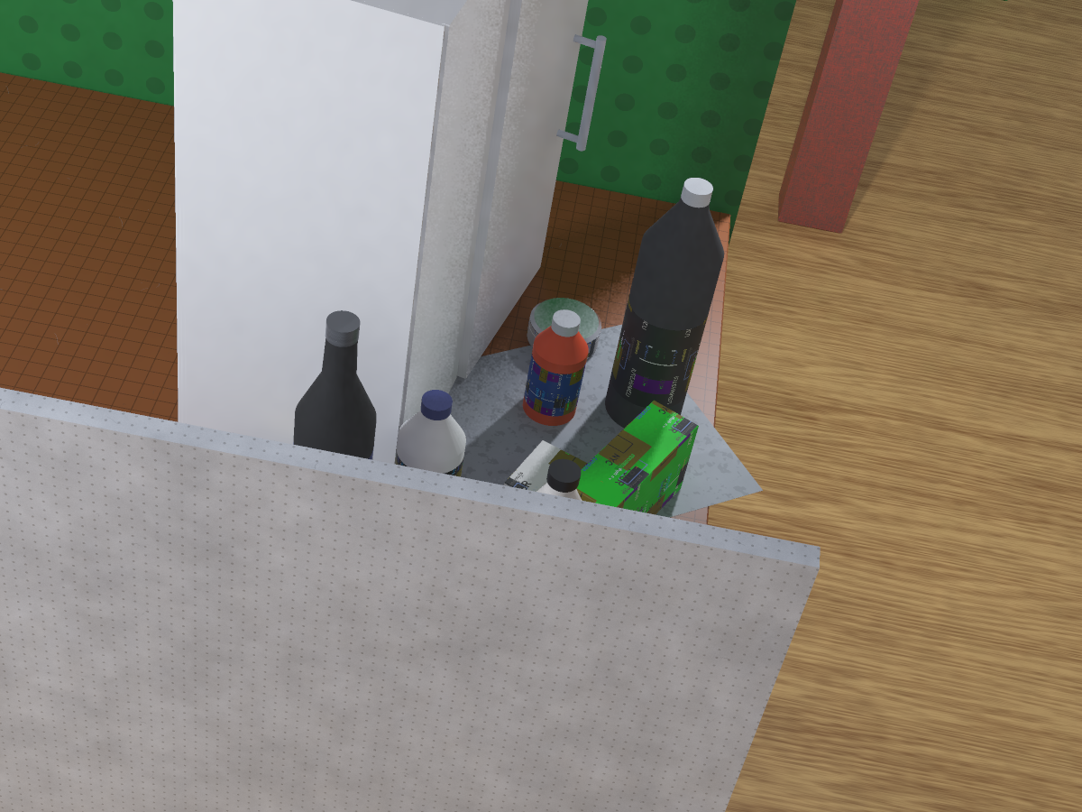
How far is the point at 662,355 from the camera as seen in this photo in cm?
175.9

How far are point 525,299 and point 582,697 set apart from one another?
81.2 centimetres

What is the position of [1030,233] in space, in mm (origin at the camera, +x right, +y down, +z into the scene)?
(1003, -354, 3348)

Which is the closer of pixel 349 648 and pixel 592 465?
pixel 349 648

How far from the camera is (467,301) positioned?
1788mm

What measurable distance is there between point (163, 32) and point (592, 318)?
2.296ft

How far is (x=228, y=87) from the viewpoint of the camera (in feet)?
4.706

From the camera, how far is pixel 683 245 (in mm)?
1675

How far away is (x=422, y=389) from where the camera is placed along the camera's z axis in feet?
5.531

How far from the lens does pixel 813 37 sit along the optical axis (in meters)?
3.817

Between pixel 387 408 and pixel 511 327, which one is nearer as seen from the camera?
pixel 387 408

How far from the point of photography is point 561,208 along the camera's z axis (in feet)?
6.990

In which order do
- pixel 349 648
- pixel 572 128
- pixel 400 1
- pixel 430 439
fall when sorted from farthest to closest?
1. pixel 572 128
2. pixel 430 439
3. pixel 400 1
4. pixel 349 648

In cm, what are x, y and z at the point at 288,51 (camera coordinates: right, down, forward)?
(-21.5, -30.2, 139.2)

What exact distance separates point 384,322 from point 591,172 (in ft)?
2.288

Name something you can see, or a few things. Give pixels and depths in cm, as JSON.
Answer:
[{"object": "bottle", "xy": [666, 308], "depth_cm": 171.5}]

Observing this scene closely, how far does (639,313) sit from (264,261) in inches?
16.34

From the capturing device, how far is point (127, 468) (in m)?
1.150
